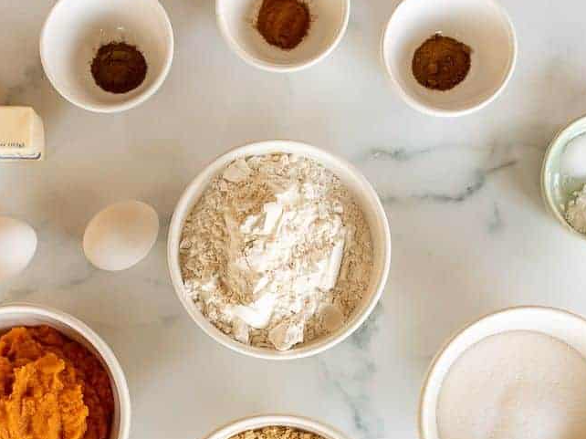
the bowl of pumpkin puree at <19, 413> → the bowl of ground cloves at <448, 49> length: 36.0 centimetres
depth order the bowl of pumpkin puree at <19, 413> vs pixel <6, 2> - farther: Pixel <6, 2>
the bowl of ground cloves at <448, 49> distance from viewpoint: 77.4 centimetres
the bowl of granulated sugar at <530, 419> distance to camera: 74.1 centimetres
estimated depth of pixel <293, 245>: 71.3 centimetres
